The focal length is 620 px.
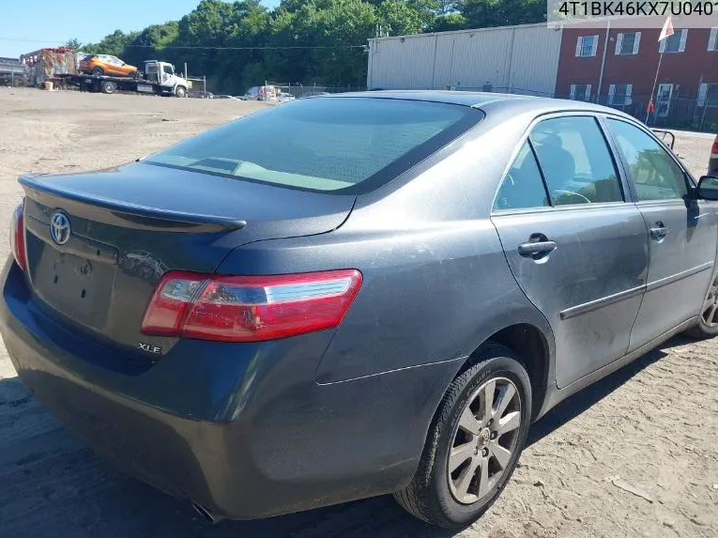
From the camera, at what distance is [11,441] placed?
9.77 feet

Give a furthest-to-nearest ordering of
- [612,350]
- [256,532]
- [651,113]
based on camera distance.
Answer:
[651,113], [612,350], [256,532]

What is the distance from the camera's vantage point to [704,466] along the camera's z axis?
312 cm

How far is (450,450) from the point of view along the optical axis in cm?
240

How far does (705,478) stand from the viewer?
9.89 ft

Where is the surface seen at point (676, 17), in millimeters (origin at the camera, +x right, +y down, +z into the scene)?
(21990, -17429, 43130)

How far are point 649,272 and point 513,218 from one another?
1.28 metres

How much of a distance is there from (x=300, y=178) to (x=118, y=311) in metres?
0.85

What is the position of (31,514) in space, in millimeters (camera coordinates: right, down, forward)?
(-1320, 988, 2529)

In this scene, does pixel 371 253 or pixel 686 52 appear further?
pixel 686 52

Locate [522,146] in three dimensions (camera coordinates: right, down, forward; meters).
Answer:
(0.73, -0.55, 2.80)

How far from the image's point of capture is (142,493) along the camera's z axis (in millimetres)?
2704

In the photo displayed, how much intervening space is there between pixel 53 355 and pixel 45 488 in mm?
825

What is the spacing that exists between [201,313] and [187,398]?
0.25 meters

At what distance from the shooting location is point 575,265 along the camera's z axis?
2.81 meters

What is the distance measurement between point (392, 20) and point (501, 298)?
78.0 m

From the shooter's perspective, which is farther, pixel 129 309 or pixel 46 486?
pixel 46 486

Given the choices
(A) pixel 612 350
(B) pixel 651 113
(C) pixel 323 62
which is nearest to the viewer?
(A) pixel 612 350

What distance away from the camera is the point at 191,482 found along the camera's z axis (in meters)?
1.90

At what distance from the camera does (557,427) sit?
3449 millimetres

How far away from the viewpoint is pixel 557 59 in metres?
47.1

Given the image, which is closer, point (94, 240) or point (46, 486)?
point (94, 240)

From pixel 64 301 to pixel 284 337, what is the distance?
0.98 m
